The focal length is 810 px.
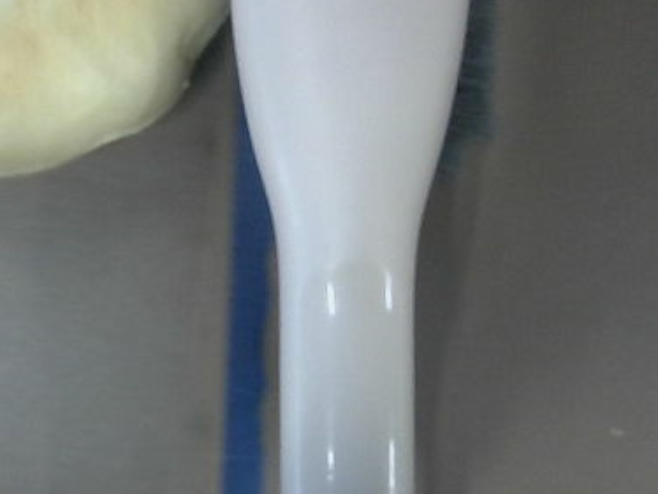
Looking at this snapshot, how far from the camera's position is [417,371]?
18.6 cm

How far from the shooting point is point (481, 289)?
0.608ft

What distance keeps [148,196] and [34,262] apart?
1.11 inches

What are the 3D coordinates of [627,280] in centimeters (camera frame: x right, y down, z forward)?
(6.8, 0.8, 19.0)

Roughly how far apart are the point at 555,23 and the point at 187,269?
94mm

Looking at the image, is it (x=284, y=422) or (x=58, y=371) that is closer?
(x=284, y=422)

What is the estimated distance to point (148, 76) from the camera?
0.158 m

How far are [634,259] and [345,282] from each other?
0.276 feet

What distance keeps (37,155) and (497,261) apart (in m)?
0.101

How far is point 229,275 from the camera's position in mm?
176

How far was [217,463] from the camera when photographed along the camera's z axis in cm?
18.2

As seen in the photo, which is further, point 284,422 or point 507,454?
point 507,454

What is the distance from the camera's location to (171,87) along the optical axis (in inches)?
6.39

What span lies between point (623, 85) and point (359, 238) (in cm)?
8.0

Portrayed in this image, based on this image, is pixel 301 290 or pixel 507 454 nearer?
pixel 301 290

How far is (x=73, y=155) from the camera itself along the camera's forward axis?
0.545 ft

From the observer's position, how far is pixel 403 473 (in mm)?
139

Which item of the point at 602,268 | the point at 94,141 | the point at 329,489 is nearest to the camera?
the point at 329,489

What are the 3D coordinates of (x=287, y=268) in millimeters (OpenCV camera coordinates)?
(-7, 4, 143)

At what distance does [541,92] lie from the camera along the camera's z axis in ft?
0.589

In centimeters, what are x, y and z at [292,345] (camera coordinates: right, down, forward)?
(-0.6, 1.7, 14.1)

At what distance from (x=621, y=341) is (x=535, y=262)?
29 mm

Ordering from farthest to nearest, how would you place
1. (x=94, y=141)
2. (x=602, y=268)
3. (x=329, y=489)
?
(x=602, y=268), (x=94, y=141), (x=329, y=489)
